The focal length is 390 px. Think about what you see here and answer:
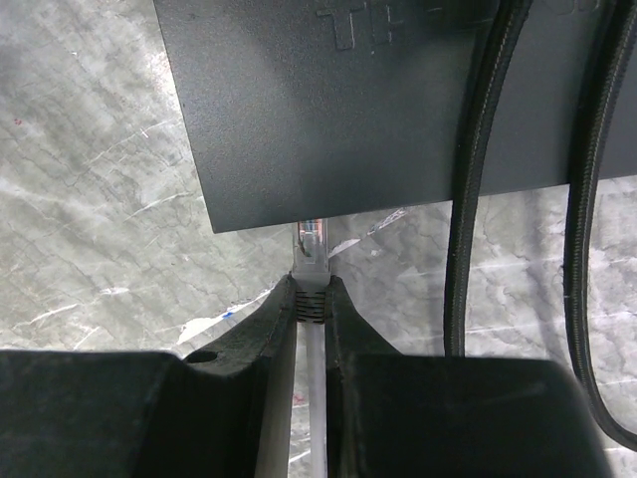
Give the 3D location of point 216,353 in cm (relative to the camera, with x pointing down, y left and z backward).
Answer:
(2.3, 2.1, -7.6)

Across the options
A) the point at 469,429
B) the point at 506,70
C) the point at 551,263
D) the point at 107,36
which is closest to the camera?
the point at 469,429

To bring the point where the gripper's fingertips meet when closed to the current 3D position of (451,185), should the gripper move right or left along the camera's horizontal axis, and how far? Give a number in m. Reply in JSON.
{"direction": "right", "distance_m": 0.041}

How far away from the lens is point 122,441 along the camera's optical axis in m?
0.030

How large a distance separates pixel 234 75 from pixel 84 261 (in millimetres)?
100

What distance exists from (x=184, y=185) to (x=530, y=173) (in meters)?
0.112

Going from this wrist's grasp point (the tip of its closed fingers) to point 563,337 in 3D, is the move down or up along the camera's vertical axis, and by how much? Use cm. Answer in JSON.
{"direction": "down", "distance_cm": 2.2}

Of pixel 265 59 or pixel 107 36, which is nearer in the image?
pixel 265 59

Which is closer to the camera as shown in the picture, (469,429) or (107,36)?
(469,429)

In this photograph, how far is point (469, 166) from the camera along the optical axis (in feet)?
0.351

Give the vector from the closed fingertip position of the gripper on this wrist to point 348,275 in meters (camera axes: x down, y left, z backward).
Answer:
(-0.004, -0.014, -0.001)

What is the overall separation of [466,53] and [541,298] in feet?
0.332

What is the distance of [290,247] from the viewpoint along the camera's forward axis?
147 mm

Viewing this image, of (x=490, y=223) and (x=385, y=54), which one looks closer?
(x=385, y=54)

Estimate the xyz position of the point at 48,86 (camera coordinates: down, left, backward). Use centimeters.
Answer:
(-5.0, 9.2, -12.8)

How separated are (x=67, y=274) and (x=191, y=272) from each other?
1.97 inches

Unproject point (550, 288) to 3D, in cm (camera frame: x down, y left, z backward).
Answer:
(2.0, -8.7, -15.1)

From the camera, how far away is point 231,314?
158 millimetres

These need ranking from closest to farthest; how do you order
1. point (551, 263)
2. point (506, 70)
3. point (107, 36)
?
point (506, 70) → point (107, 36) → point (551, 263)

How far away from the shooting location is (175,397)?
32mm

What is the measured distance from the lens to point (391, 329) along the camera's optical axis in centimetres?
15.9

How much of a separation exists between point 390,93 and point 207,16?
0.050 metres

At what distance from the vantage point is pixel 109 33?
123 mm

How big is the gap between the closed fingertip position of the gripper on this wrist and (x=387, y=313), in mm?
33

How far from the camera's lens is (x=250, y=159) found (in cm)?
11.0

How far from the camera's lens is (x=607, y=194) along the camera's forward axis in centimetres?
13.8

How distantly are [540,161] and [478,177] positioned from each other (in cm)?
1.9
